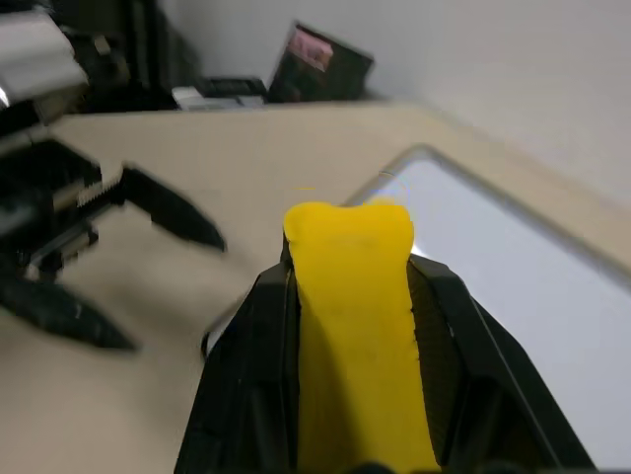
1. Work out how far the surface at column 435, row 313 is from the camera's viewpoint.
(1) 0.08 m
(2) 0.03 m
1
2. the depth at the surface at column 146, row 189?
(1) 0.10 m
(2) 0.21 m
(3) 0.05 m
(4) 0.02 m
2
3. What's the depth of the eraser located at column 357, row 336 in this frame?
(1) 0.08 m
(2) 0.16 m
1
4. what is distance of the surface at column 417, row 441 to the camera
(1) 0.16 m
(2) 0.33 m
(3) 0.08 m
3
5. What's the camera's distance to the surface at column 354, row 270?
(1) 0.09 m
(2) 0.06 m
1
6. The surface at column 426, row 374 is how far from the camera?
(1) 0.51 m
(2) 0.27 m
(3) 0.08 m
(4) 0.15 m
3
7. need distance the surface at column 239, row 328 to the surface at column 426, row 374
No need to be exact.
0.04 m
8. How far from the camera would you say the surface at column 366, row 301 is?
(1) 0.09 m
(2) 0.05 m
1
